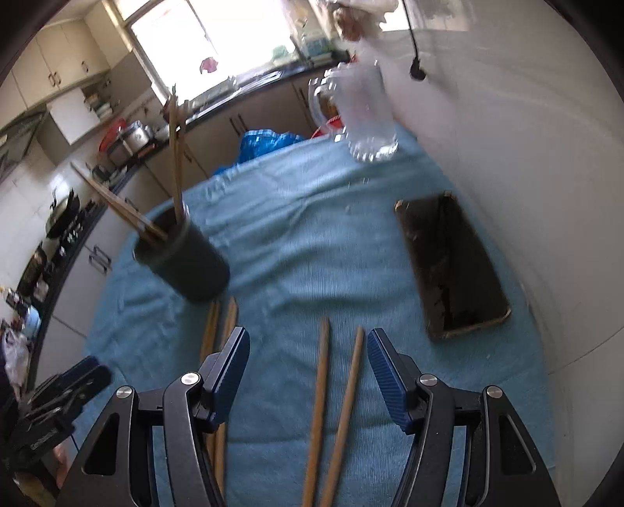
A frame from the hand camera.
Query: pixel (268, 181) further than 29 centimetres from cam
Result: Yep
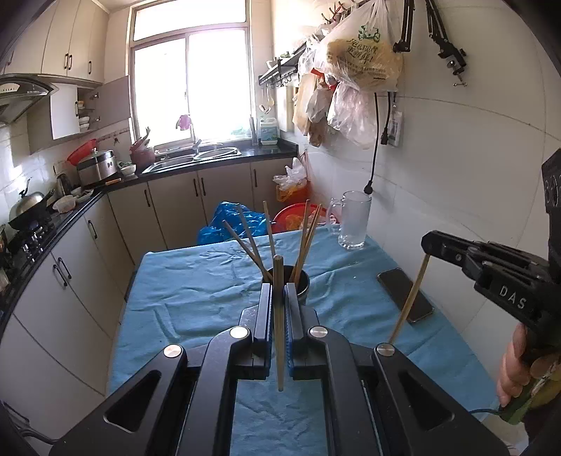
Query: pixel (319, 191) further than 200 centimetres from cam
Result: Nope
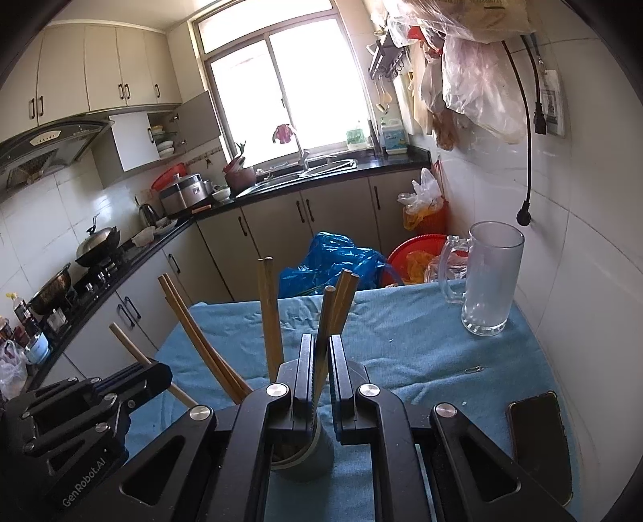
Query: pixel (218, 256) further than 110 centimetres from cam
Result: Yep
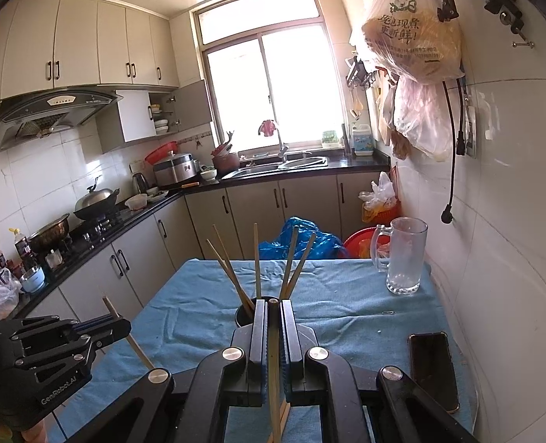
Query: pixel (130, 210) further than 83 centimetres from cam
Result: Yep
